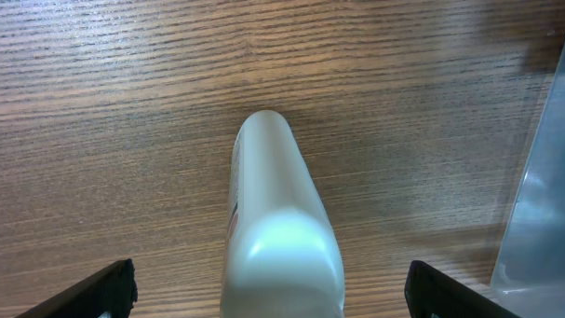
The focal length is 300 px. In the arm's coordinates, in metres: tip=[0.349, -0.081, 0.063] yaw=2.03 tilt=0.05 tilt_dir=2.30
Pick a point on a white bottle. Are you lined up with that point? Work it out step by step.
White bottle: at (283, 281)
Where the gripper would land: (264, 171)
Error right in the picture ≈ 0.003 m
Error up in the picture ≈ 0.019 m (measured in the arm's xy plane; from this camera angle, the point appears below the landing spot)
Picture right, in the arm's axes = (cos(yaw), sin(yaw)) = (cos(2.03), sin(2.03)) = (-0.443, 0.896)
Picture up, in the arm's axes = (-sin(yaw), cos(yaw)) = (-0.896, -0.443)
Move = error right × picture right + error up × picture up = 0.003 × (-0.443, 0.896) + 0.019 × (-0.896, -0.443) = (-0.018, -0.006) m
Target = tip + move = (0.349, -0.081) + (-0.018, -0.006) = (0.331, -0.087) m
Distance to move = √((-0.018)² + (-0.006)²) = 0.019 m
Lined up (within 0.02 m)? 0.019 < 0.02, so yes
